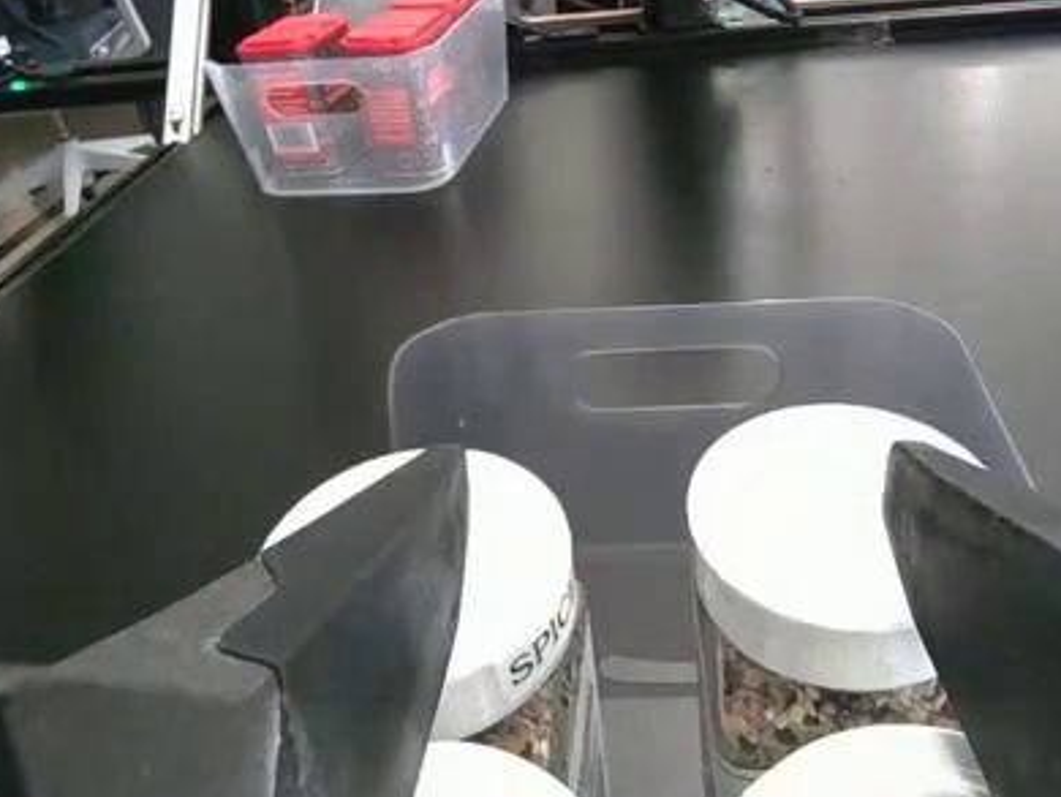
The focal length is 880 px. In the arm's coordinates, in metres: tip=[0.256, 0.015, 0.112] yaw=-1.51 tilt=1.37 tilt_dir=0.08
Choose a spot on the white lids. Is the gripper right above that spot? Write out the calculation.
White lids: at (812, 539)
Where the gripper would land: (695, 564)
Error right in the image ≈ 0.016 m
Error up in the image ≈ 0.002 m
Image right, in the arm's axes = (cos(yaw), sin(yaw)) = (cos(-1.51), sin(-1.51)) = (0.061, -0.998)
Image up, in the arm's axes = (-sin(yaw), cos(yaw)) = (0.998, 0.061)
Move = error right × image right + error up × image up = 0.016 × (0.061, -0.998) + 0.002 × (0.998, 0.061) = (0.003, -0.016) m
Target = tip + move = (0.256, 0.015) + (0.003, -0.016) = (0.259, -0.001) m
Distance to move = √(0.003² + (-0.016)²) = 0.016 m
Lined up (within 0.02 m)? 0.016 < 0.02, so yes
